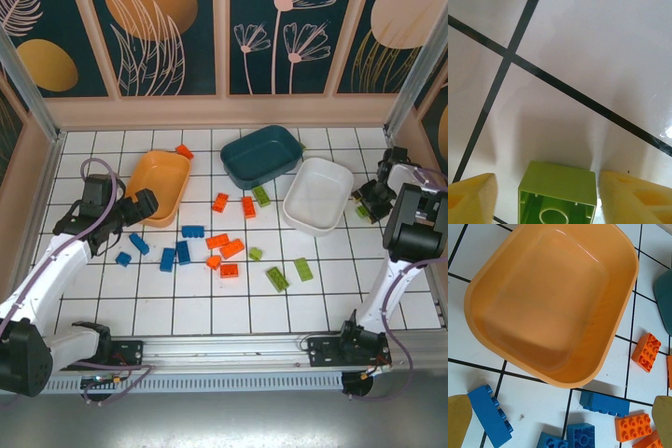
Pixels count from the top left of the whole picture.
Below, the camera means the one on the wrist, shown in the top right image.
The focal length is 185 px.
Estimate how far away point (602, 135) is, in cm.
8.3
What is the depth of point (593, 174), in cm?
8.6
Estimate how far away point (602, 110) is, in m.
0.079
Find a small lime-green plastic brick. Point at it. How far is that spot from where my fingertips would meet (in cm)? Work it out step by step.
Where the fingertips would meet: at (547, 181), depth ≈ 9.3 cm
Small lime-green plastic brick: at (557, 184), depth ≈ 7.8 cm
Ahead = object depth - fingertip depth = 7.8 - 9.3 = -1.5 cm
Right of the fingertips ≈ 0.4 cm
Down from the fingertips ≈ -0.5 cm
Total distance = √(ahead² + right² + down²) = √((-1.5)² + 0.4² + (-0.5)²) = 1.6 cm
